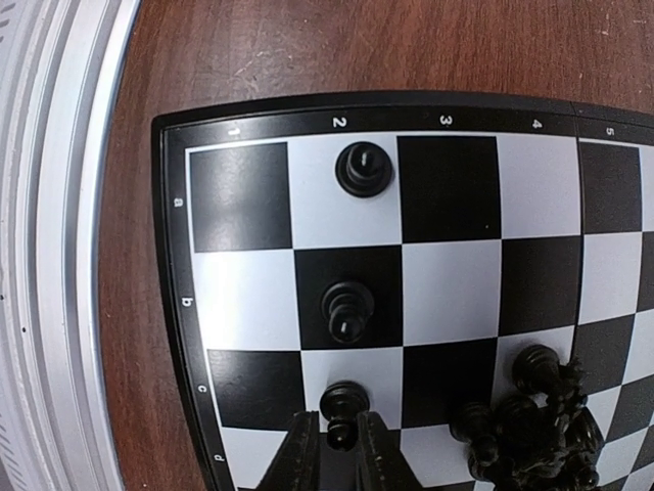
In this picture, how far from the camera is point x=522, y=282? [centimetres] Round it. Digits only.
10
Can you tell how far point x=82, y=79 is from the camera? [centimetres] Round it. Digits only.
11
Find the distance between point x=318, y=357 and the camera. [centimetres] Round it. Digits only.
10
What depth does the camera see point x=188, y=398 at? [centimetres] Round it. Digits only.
11
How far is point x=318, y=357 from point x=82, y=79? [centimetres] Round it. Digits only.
15
